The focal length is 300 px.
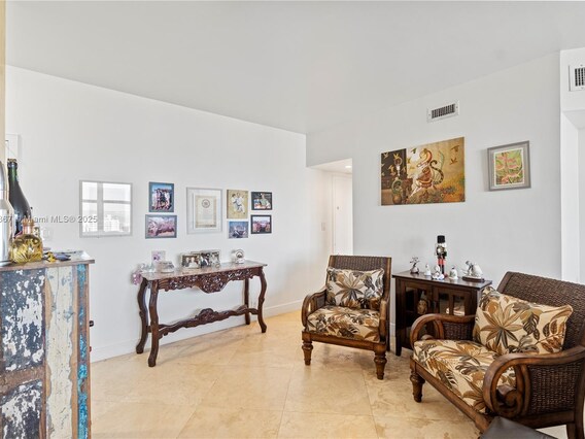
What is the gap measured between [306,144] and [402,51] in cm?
236

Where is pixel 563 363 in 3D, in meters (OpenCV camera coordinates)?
(1.41, 0.75, 1.54)

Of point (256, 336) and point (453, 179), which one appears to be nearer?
point (453, 179)

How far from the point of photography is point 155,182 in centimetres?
321

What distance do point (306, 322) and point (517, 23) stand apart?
108 inches

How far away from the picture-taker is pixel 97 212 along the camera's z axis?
288cm

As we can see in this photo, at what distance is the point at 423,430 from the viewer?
1847mm

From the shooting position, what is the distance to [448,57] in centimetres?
238

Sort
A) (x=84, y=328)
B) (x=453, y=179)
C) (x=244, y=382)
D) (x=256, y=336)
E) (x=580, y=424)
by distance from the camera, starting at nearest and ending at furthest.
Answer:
(x=84, y=328) → (x=580, y=424) → (x=244, y=382) → (x=453, y=179) → (x=256, y=336)

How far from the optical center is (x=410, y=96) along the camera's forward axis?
3129 millimetres

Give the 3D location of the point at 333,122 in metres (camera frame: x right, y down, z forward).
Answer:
(0.54, -1.29, 3.97)

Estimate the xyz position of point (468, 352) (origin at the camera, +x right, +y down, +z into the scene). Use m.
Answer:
(1.11, 0.84, 1.87)

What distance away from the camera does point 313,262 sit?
4.65m

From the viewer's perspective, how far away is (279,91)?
2.99m

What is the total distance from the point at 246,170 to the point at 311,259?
1690 mm

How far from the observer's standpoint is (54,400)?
118 centimetres

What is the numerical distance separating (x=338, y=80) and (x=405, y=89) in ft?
2.35

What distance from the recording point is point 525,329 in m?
1.73

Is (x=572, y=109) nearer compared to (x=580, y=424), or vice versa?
(x=580, y=424)

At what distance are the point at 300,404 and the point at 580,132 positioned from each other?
3.38m

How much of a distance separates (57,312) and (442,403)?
239 cm

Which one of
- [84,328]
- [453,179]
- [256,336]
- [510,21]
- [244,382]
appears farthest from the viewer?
[256,336]

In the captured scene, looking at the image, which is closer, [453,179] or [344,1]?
[344,1]
